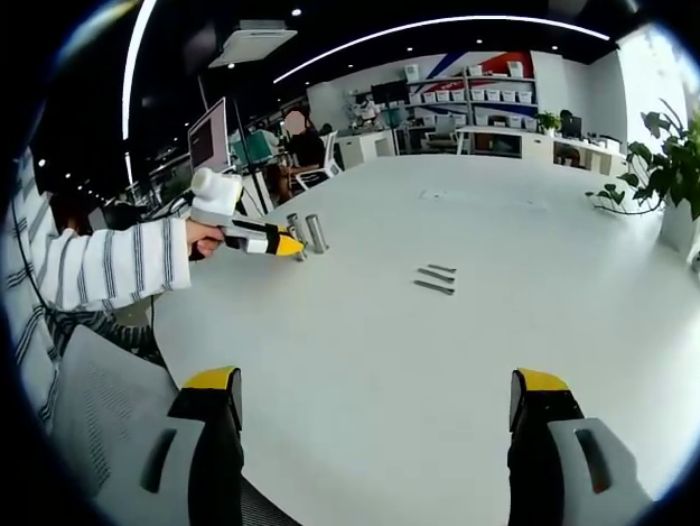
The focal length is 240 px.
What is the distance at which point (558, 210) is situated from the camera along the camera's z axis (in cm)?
34.9

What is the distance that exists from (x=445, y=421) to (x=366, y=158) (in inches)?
146.35

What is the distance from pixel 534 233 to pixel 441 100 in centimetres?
533.4

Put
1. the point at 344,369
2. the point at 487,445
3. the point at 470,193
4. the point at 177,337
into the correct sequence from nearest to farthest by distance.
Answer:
the point at 487,445, the point at 344,369, the point at 177,337, the point at 470,193

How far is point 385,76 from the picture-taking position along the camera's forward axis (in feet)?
13.99

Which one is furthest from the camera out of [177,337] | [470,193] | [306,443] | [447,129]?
[447,129]

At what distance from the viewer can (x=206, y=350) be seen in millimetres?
262

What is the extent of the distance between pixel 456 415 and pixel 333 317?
17.0cm

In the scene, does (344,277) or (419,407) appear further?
(344,277)

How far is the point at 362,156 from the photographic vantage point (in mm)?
3352

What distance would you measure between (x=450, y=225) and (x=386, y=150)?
3.83 metres

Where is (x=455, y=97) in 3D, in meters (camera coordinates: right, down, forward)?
(2.156, -3.547, 3.765)

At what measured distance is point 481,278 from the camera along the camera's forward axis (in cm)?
25.9

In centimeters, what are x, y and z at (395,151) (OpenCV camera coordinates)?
(77.6, -193.7, 376.9)

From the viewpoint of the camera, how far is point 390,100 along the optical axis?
10.705 ft

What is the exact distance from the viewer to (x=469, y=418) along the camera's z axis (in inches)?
5.31

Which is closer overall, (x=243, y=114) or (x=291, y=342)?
(x=291, y=342)

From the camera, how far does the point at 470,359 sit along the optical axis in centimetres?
17.9

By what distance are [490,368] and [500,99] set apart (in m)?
5.28

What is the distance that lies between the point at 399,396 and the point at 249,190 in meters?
2.17

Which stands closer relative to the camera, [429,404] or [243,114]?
[429,404]

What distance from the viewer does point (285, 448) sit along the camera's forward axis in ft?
0.48

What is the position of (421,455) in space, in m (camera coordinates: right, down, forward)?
(0.049, 0.138, 0.123)
